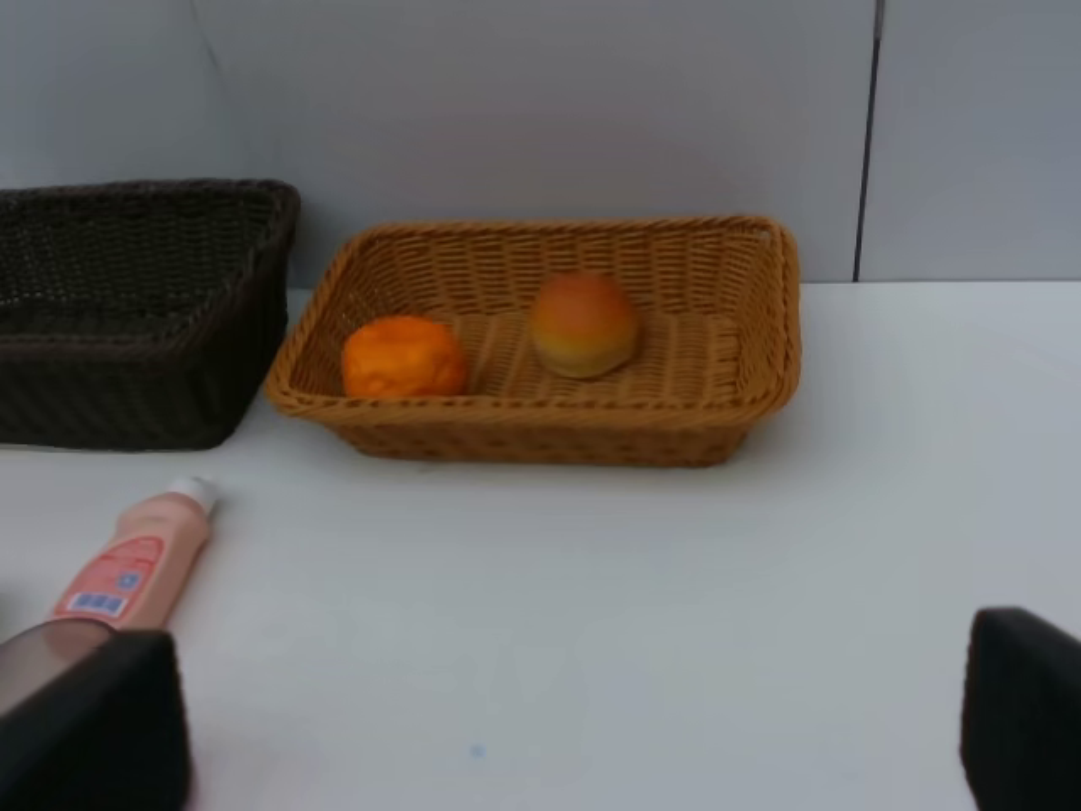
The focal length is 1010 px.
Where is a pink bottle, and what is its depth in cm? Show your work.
Position in the image: (129, 587)
Edges: (113, 537), (181, 588)
Span in the image = √((181 - 113)² + (588 - 537)²) = 85 px
Real span ≈ 4.4 cm
Distance = focal length × real span / span in the image = 1010 × 4.4 / 85 = 52.3 cm
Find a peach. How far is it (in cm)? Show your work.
Position in the image: (583, 320)
Edges: (529, 325), (639, 325)
Span in the image = 639 - 529 = 110 px
Real span ≈ 6.7 cm
Distance = focal length × real span / span in the image = 1010 × 6.7 / 110 = 61.5 cm
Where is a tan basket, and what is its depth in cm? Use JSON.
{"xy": [711, 283], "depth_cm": 65.5}
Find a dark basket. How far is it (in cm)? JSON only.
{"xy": [144, 288], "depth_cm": 73.2}
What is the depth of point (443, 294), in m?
0.690
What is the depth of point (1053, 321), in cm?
62.3
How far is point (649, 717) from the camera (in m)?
0.452
